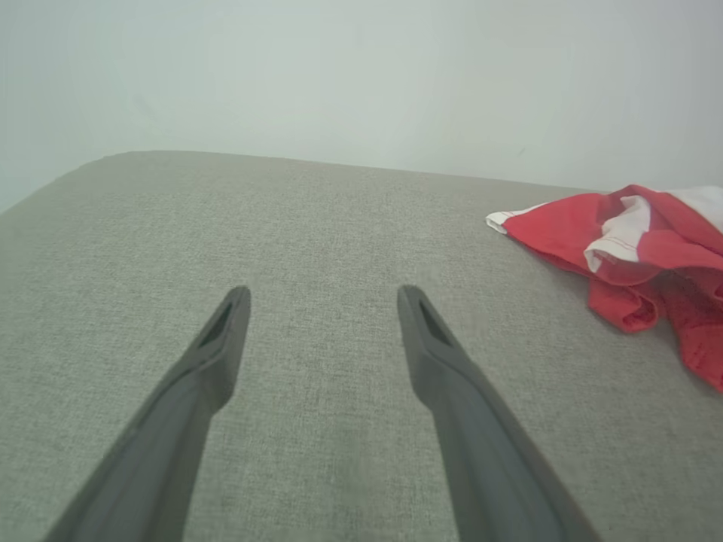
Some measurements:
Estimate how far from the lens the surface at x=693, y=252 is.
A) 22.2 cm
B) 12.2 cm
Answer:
A)
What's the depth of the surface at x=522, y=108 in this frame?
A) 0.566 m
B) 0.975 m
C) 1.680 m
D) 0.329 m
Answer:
A)
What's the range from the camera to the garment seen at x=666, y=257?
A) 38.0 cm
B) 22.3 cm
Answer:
B)
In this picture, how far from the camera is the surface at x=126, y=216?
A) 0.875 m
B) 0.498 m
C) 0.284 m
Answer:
C)
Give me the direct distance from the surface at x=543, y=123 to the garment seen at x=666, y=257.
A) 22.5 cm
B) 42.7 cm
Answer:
B)
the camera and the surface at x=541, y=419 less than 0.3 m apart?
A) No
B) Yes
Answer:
B)
